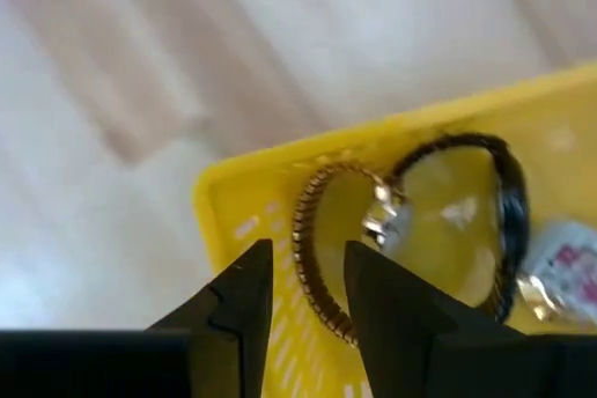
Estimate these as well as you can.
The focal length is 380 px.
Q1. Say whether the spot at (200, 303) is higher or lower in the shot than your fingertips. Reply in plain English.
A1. The spot at (200, 303) is lower in the shot.

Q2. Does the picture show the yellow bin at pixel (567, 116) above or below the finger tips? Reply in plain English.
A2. The yellow bin at pixel (567, 116) appears above the finger tips in the picture.

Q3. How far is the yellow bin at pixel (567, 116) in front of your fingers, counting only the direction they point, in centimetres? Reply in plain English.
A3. Only counting the approach direction, the yellow bin at pixel (567, 116) is forward of the fingertip plane by 3.9 centimetres.

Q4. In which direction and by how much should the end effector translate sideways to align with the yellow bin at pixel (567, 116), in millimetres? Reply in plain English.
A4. To line the gripper up with the yellow bin at pixel (567, 116), it needs to move 95 millimetres right.

